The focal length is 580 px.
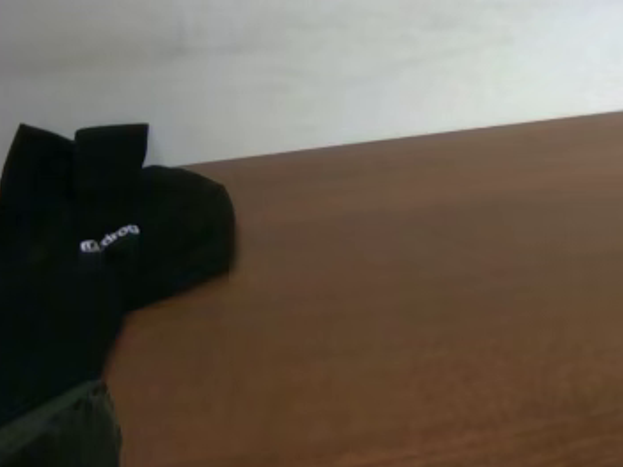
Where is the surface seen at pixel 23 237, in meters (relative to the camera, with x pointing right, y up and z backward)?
(-0.240, -0.002, -0.530)

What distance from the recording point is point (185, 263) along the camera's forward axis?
447mm

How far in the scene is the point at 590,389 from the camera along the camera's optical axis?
0.296 meters

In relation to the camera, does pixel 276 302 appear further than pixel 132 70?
No

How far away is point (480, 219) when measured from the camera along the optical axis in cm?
45.5

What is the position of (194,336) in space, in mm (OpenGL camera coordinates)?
(-74, -67, -395)

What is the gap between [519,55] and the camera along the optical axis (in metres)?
0.564

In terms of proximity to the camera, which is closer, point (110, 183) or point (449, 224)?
point (449, 224)

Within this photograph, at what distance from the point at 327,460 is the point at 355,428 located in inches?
0.89

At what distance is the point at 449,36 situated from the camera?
557 mm

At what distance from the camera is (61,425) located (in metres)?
0.088

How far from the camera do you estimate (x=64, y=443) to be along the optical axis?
88 millimetres

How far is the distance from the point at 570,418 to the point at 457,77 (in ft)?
1.286

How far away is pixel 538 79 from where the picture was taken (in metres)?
0.575

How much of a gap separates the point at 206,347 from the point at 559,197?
0.989ft

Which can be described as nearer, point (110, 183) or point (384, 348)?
point (384, 348)

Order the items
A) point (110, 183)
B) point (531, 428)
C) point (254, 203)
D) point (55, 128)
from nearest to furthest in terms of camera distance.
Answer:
1. point (531, 428)
2. point (254, 203)
3. point (110, 183)
4. point (55, 128)

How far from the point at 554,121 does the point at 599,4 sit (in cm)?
12.6

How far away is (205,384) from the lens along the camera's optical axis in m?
0.355

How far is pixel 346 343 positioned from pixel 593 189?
0.262m

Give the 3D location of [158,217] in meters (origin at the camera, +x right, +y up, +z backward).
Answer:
(-0.123, 0.014, -0.501)

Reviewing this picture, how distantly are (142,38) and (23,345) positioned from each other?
12.33 inches

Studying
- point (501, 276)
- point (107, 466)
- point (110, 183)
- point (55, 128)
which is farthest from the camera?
point (55, 128)
